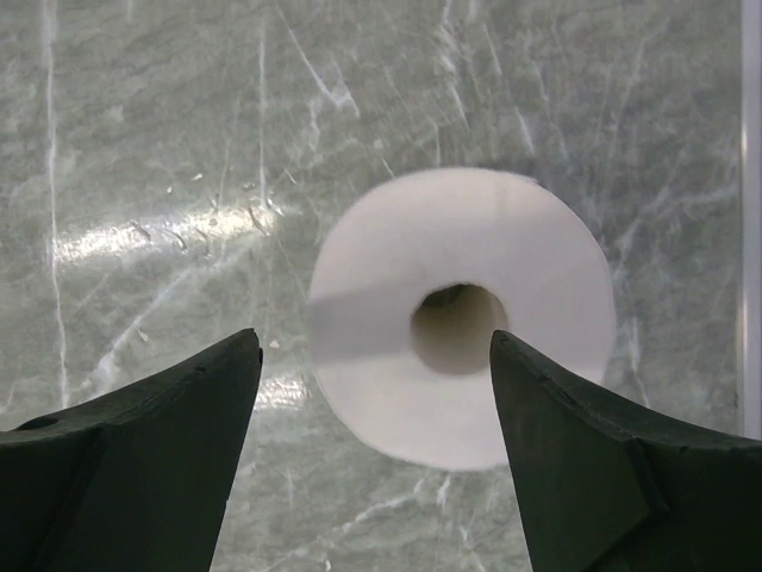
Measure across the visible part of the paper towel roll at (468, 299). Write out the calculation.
True size ≈ 10.7 cm
Edge pixels: (336, 414), (571, 212)
Apparent size = √((571 − 336)² + (414 − 212)²) = 310 px
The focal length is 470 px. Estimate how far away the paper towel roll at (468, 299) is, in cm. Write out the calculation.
Distance = focal length × true size / apparent size = 470 × 10.7 / 310 = 16.2 cm
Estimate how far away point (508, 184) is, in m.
0.153
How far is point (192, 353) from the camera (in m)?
0.274
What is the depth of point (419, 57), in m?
0.239
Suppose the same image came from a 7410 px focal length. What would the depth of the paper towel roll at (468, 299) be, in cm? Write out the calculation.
Distance = focal length × true size / apparent size = 7410 × 10.7 / 310 = 255.8 cm
